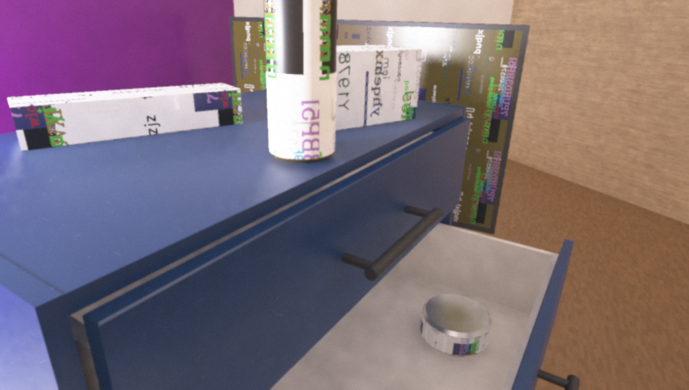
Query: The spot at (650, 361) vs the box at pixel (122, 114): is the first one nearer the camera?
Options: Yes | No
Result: No
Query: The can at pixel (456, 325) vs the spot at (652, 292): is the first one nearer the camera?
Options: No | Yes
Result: Yes
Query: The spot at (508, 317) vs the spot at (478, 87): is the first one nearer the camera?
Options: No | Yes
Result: Yes
